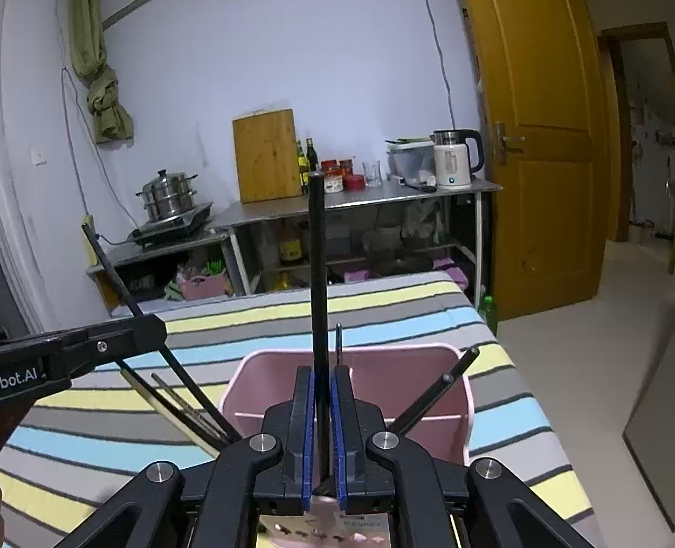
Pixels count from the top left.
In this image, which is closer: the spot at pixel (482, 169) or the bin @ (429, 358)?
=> The bin @ (429, 358).
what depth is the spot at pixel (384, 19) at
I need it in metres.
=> 1.27 metres.
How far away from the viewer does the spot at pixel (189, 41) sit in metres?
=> 1.26 metres.
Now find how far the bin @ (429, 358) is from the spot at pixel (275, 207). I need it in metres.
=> 1.22 metres.
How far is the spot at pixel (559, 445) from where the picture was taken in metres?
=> 0.23 metres.
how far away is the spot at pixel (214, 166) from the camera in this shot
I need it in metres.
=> 1.54 metres.
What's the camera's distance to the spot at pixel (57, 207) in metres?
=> 1.02 metres.
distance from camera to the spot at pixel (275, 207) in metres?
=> 1.34 metres.
